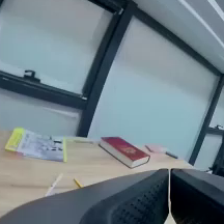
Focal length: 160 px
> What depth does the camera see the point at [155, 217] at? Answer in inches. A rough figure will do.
about 4 inches
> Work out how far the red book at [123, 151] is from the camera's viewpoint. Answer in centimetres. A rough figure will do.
about 89 centimetres
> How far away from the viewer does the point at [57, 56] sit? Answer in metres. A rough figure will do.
about 1.16 metres
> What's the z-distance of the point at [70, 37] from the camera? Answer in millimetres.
about 1137 millimetres
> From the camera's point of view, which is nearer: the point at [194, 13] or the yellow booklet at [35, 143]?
the yellow booklet at [35, 143]
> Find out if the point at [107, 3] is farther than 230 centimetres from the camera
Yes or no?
no
